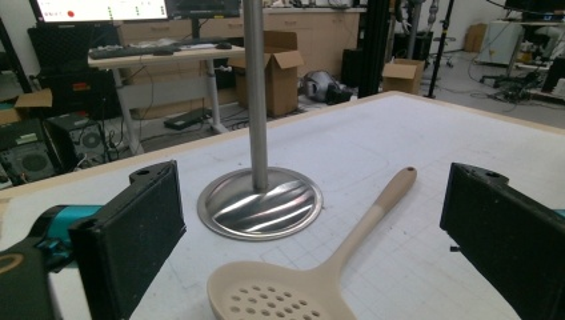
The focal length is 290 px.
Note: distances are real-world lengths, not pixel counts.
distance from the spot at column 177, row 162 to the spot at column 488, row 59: 5081 mm.
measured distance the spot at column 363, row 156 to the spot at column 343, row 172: 63 mm.
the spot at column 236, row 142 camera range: 501 mm.
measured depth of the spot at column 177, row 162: 441 mm.
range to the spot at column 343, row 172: 405 mm.
